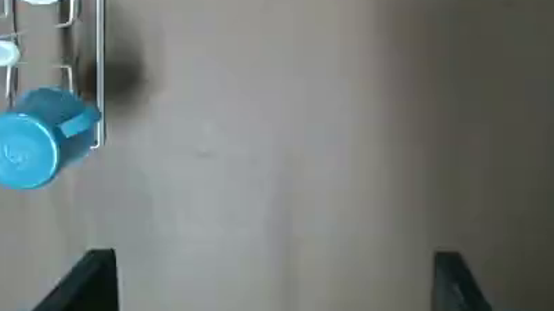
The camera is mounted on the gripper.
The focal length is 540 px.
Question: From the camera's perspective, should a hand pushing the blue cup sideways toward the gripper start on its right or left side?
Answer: left

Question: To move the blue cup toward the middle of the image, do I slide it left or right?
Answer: right

